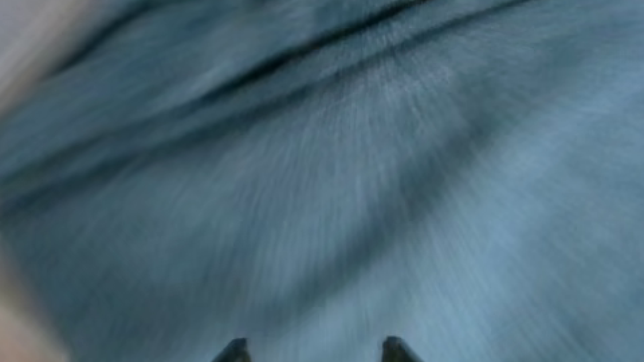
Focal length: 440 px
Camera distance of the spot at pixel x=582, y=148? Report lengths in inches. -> 8.1 inches
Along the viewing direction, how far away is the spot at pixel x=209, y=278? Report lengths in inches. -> 8.4 inches
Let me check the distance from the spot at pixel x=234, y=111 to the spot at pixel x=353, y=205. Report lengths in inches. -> 2.9 inches
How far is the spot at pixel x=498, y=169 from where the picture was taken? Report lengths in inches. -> 8.0 inches
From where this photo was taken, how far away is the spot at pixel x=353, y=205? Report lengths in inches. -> 8.2 inches
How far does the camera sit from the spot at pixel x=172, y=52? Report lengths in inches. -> 8.5 inches
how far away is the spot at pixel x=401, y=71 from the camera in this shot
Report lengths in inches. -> 8.3 inches
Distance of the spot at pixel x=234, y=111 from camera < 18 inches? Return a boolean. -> True
